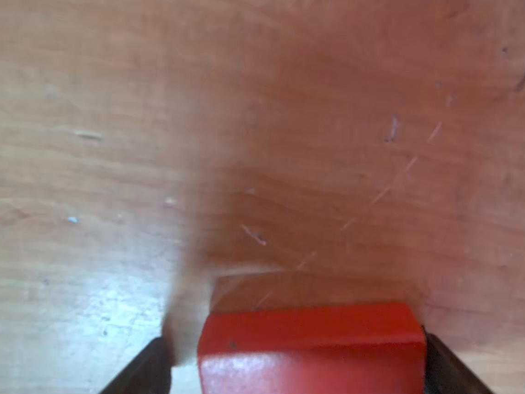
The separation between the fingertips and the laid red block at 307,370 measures 1 centimetre.
